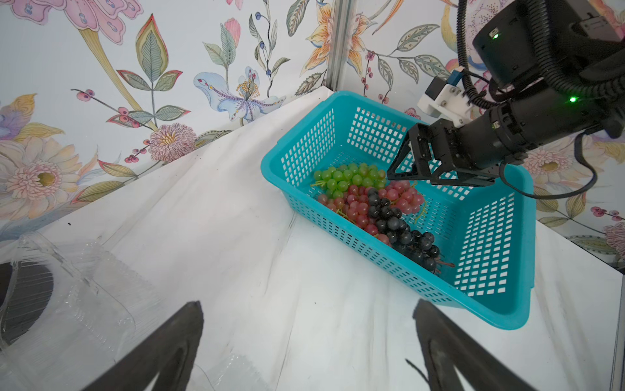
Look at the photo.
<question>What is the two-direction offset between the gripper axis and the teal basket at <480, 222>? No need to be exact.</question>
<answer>right 27 cm, down 11 cm</answer>
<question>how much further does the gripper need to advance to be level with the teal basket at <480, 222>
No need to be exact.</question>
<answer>23 cm</answer>
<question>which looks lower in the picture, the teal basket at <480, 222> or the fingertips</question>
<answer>the fingertips</answer>
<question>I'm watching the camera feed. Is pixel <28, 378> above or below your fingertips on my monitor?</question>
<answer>below</answer>
